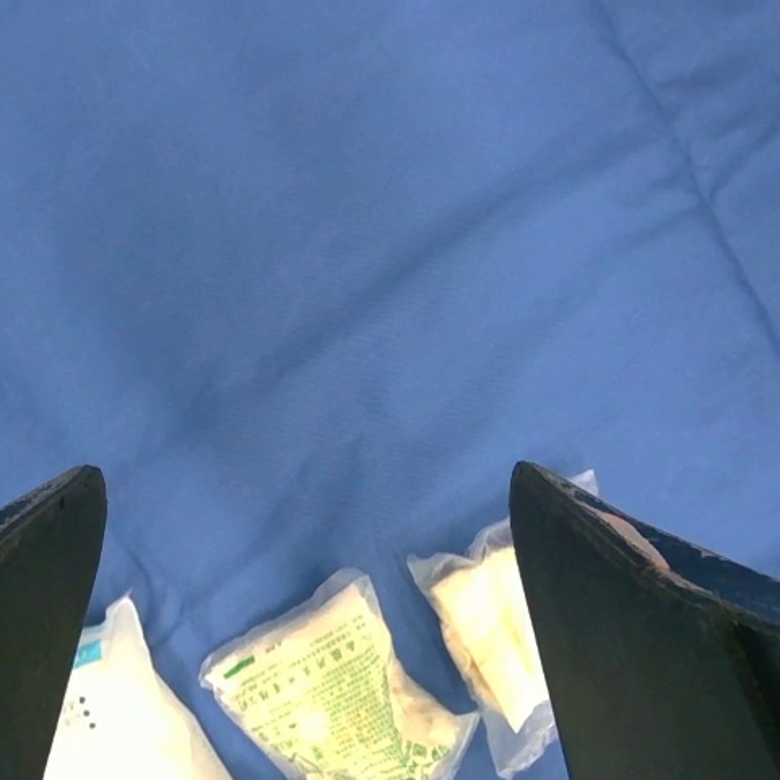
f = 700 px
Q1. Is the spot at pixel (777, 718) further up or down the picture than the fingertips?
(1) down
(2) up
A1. 1

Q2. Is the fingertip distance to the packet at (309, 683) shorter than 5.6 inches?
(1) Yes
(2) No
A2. 2

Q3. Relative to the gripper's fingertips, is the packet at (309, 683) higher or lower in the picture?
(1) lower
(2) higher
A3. 1

